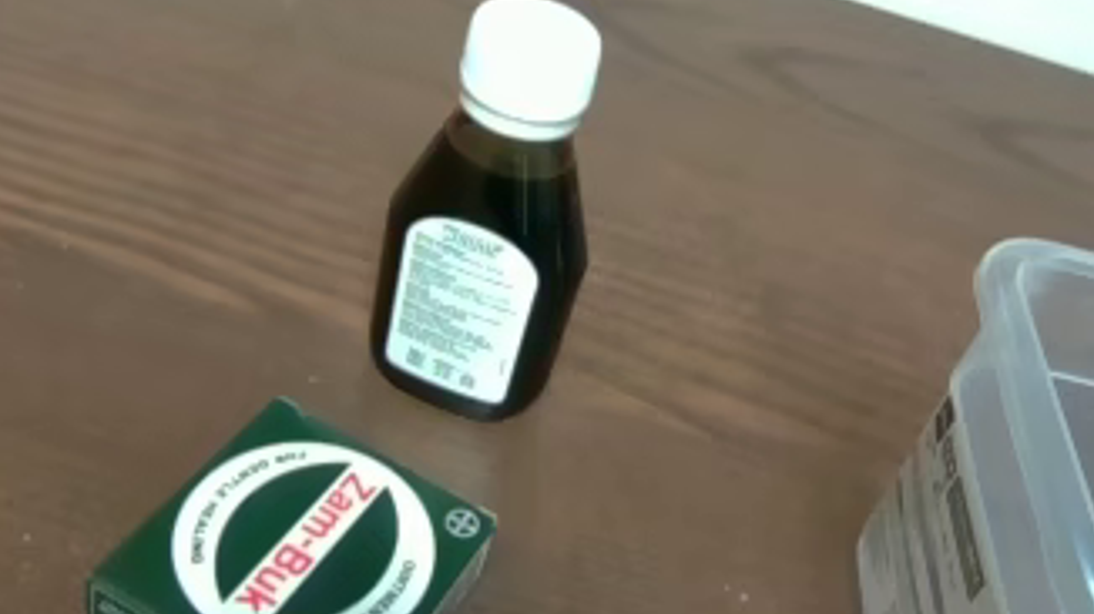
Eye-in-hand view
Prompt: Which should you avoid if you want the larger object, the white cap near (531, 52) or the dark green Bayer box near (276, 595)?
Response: the white cap

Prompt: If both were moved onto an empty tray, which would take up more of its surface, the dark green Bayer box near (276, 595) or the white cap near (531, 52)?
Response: the dark green Bayer box

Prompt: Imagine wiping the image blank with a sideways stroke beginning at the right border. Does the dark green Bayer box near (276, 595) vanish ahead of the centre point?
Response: no

